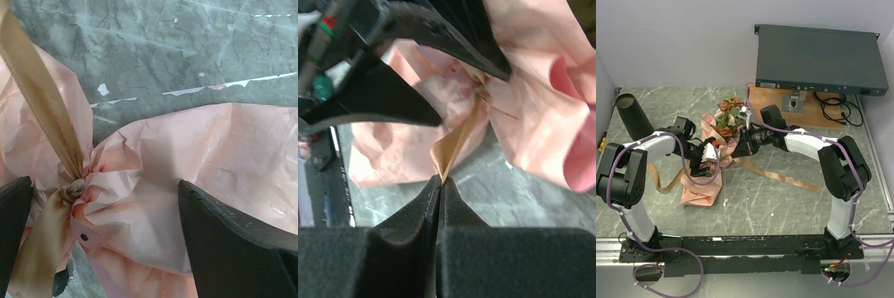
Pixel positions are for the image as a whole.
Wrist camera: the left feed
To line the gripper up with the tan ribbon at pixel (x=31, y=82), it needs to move 2.4 centimetres to the left.
